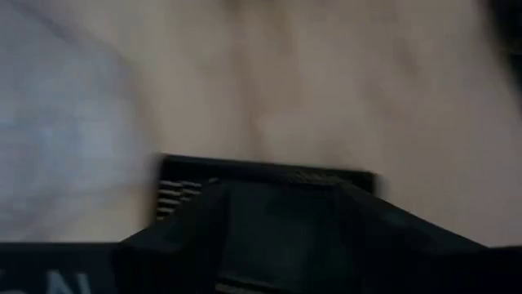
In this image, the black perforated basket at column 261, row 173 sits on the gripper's left.
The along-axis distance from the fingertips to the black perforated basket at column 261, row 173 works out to 110mm.
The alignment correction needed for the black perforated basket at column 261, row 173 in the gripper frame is 12mm to the left and 42mm down.
